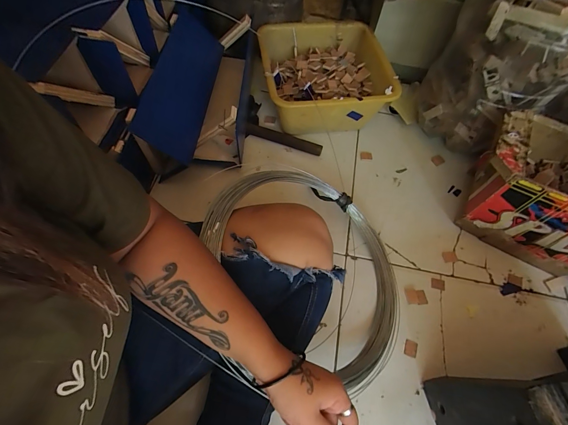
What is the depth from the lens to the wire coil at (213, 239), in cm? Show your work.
Edges: (225, 188), (389, 358)
Physical size parallel to the image plane ≈ 36.9 cm
Size in the image = sqrt((389 - 225)^2 + (358 - 188)^2) = 236 px
Focal length ≈ 290 px
Depth = focal length * physical size / size in the image = 290 * 36.9 / 236 = 45.3 cm
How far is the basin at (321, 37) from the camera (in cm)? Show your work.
Edges: (266, 82), (400, 83)
Physical size parallel to the image plane ≈ 31.8 cm
Size in the image = sqrt((400 - 266)^2 + (83 - 82)^2) = 134 px
Depth = focal length * physical size / size in the image = 290 * 31.8 / 134 = 68.8 cm
